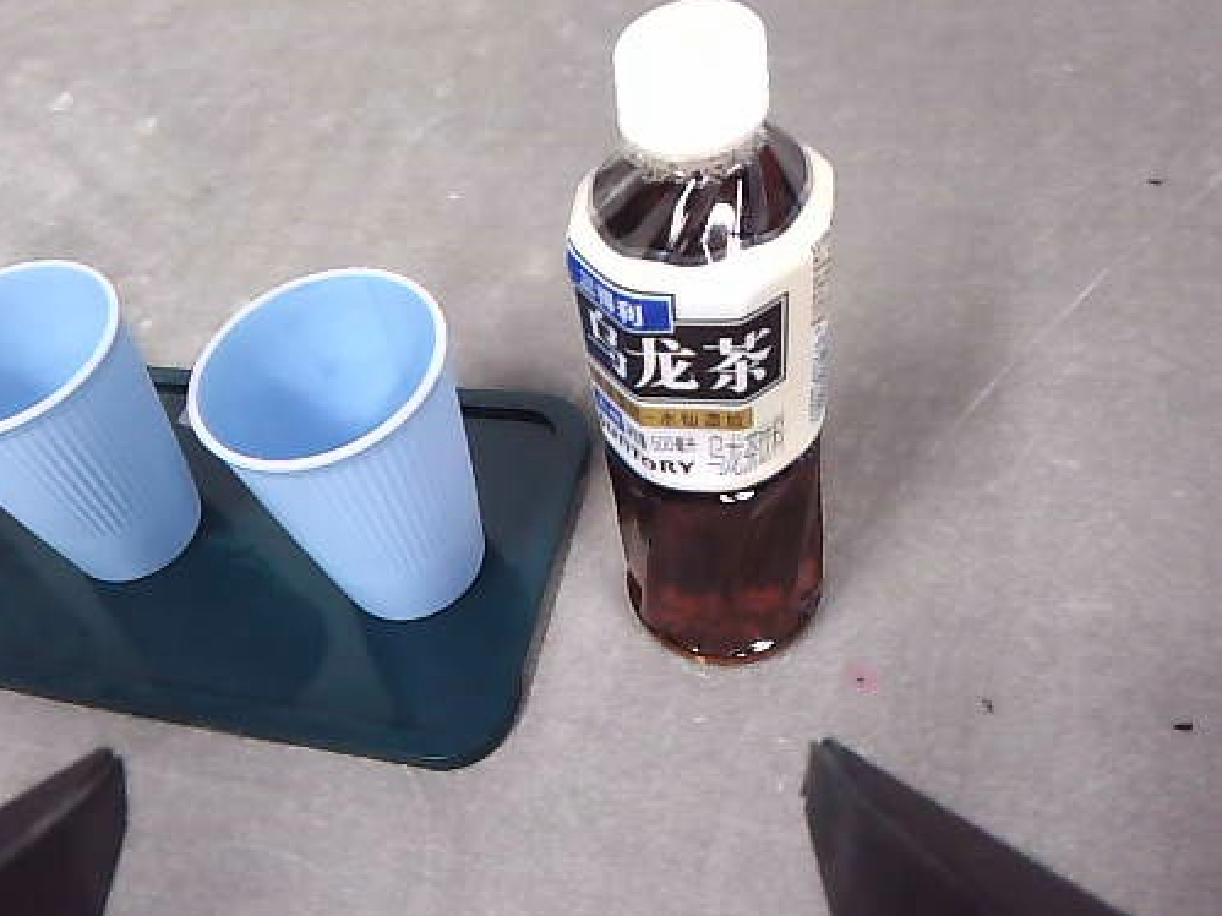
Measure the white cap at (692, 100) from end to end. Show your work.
Physical size ≈ 3.4 cm
Endpoints: (685, 1), (697, 157)
Size in the image = √((697 − 685)² + (157 − 1)²) = 156 px
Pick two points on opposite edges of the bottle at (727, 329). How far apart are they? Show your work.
Physical size ≈ 5.6 cm
Endpoints: (581, 326), (826, 332)
Size in the image = √((826 − 581)² + (332 − 326)²) = 245 px
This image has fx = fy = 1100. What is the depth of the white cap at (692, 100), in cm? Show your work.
Depth = focal length × physical size ÷ size in the image = 1100 × 3.4 ÷ 156 = 24.0 cm
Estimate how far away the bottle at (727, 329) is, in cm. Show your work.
Depth = focal length × physical size ÷ size in the image = 1100 × 5.6 ÷ 245 = 25.1 cm
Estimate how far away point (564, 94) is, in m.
0.568
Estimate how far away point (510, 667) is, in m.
0.378
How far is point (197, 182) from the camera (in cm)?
59.3
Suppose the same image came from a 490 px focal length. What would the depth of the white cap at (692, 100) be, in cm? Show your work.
Depth = focal length × physical size ÷ size in the image = 490 × 3.4 ÷ 156 = 10.7 cm
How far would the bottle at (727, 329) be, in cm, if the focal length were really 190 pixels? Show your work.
Depth = focal length × physical size ÷ size in the image = 190 × 5.6 ÷ 245 = 4.3 cm
